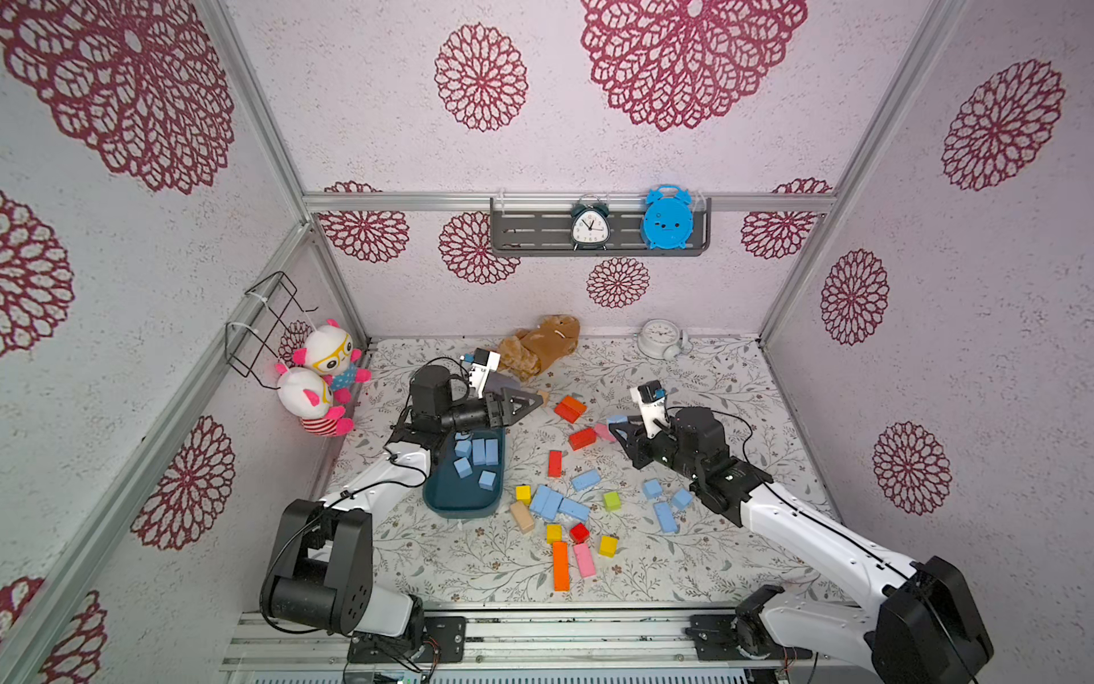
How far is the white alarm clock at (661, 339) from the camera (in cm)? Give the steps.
Physical size: about 14.0 cm
Edge pixels: (644, 322), (678, 356)
Size in the image = sqrt((678 - 644)^2 + (356 - 322)^2) = 48 px
Focal length: about 420 px
Distance from the camera = focal length * physical size / size in the image = 420 * 14.0 / 48 = 122.5 cm
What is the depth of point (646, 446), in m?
0.723
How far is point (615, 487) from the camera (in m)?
0.949
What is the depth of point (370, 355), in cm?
123.0
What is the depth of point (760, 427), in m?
1.050
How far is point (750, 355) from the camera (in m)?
1.212
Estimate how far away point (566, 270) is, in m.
1.121
